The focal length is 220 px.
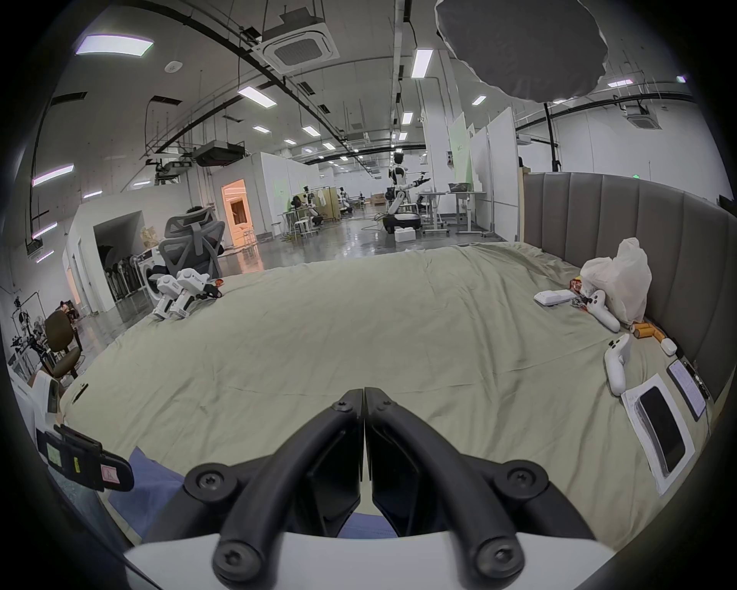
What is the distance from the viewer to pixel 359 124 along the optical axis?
5.864m

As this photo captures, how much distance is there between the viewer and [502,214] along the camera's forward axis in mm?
2507

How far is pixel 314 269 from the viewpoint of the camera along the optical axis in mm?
924

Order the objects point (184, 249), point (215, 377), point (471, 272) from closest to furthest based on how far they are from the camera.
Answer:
point (215, 377) < point (471, 272) < point (184, 249)

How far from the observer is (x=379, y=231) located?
441.1 centimetres

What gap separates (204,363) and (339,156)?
7.361m

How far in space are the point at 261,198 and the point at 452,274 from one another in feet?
22.647

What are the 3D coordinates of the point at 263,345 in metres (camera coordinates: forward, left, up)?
(0.447, 0.238, -0.111)

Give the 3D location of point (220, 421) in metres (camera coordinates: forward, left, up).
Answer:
(0.257, 0.236, -0.201)

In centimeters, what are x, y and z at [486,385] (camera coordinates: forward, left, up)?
(27.8, -17.5, -13.3)

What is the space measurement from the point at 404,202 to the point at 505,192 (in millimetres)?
2390

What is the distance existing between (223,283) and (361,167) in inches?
260.99

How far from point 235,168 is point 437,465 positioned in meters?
8.104

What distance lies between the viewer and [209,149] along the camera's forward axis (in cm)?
415.1

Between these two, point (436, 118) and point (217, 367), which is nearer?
point (217, 367)

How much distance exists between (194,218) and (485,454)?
1629 millimetres

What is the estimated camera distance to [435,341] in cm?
39.2

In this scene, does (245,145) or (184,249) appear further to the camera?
(245,145)

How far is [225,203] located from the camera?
229.70 inches

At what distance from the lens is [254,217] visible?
6.018 m

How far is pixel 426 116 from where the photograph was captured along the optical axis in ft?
14.275

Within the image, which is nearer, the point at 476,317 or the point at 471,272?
the point at 476,317

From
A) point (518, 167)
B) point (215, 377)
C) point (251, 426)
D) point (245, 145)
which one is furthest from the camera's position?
point (245, 145)
